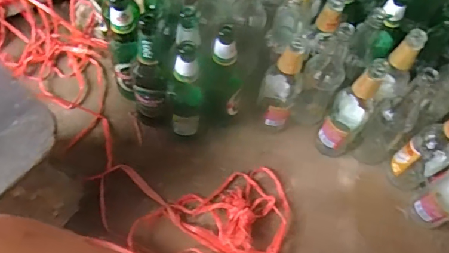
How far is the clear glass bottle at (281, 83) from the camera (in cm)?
76.8
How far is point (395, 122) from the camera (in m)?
0.706
